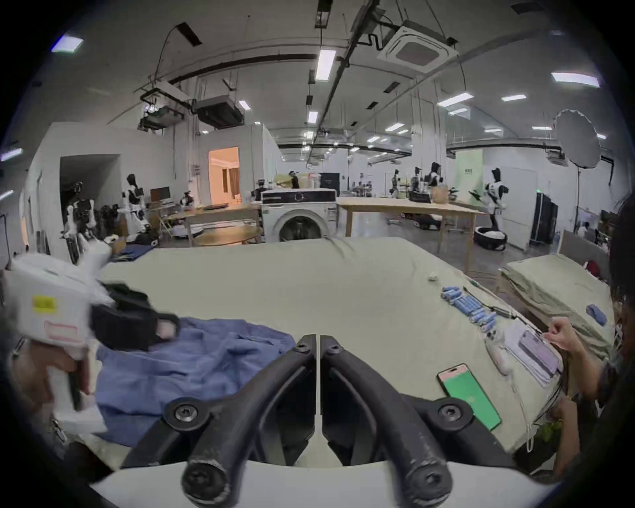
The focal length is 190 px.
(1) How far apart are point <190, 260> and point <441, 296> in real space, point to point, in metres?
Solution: The direct distance between point <190, 260> and point <441, 296> works out to 1.053 m.
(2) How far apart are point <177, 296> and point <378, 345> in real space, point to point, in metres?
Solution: The direct distance between point <177, 296> and point <378, 345> works out to 0.616 m.
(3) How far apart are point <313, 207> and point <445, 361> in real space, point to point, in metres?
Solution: The direct distance between point <313, 207> and point <445, 361> works out to 1.224 m.
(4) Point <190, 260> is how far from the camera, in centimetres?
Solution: Relative to the camera, point <190, 260> sits at a depth of 78.5 cm.
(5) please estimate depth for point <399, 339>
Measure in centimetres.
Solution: Point <399, 339> lies at roughly 37.3 cm from the camera.
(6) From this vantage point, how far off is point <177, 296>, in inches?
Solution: The camera sees point <177, 296> at a depth of 19.8 in.
